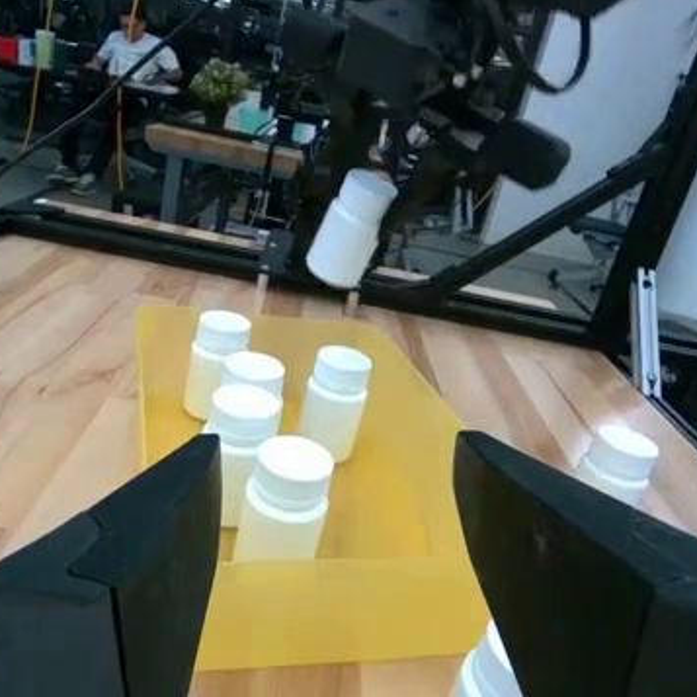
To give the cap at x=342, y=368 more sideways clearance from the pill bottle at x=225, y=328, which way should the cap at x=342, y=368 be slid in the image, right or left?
right

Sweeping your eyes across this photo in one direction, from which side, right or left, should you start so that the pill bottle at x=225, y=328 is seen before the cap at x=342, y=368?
left

